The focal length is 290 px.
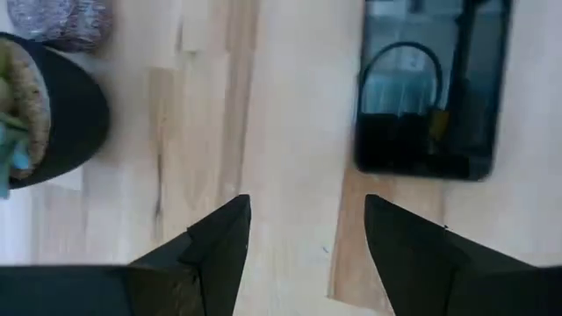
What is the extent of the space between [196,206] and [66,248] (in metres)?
0.132

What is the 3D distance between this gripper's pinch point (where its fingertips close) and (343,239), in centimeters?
9.2

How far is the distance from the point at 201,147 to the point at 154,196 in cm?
5.4

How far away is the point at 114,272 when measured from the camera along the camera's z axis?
0.035m

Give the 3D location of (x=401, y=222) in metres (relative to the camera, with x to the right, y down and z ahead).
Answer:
(0.033, 0.017, 0.080)

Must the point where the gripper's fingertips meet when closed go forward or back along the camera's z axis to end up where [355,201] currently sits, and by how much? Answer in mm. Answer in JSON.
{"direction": "forward", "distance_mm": 79}

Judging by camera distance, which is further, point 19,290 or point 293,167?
point 293,167

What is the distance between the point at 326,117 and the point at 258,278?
12.3 cm

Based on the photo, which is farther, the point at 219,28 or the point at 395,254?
the point at 219,28

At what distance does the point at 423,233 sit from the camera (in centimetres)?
7.2

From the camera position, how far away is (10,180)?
17.4cm

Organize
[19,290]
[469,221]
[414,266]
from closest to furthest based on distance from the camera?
1. [19,290]
2. [414,266]
3. [469,221]

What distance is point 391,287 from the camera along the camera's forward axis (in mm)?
85

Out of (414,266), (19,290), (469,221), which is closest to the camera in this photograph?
(19,290)

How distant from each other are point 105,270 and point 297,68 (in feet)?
0.620

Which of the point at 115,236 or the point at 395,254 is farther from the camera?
the point at 115,236

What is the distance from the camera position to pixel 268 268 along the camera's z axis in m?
0.200

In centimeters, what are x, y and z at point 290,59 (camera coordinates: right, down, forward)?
(0.5, -7.4, 20.6)

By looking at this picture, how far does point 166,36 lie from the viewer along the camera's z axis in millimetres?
236

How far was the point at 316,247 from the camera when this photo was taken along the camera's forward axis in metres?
0.194

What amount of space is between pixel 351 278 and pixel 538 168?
131mm

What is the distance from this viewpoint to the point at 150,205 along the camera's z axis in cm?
22.5

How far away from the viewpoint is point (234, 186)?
211 mm

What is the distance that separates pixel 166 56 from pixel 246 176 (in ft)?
0.405

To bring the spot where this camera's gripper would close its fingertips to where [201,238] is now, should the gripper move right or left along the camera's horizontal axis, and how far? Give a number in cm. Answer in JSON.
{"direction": "left", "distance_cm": 3.0}

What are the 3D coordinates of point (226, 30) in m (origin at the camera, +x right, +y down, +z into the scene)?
(-0.044, -0.102, 0.222)

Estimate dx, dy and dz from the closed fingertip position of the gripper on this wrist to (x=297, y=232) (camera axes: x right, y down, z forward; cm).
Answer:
(-0.1, 3.0, 8.8)
